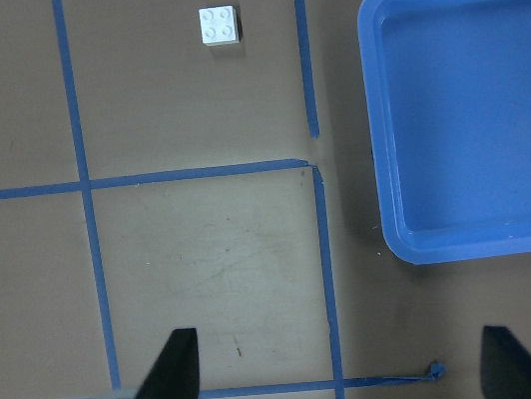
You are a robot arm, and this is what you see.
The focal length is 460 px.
In this image, the depth of the block is roughly 17.5 inches.
The gripper's remaining advance to be level with the tray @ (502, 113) is 12.1 inches.
The arm's lateral step to align the jaws with the tray is 7.0 inches right.
The left/right displacement of the block relative to the tool tip is 3.8 inches left.
In the wrist camera frame, the gripper points at the block by going up.
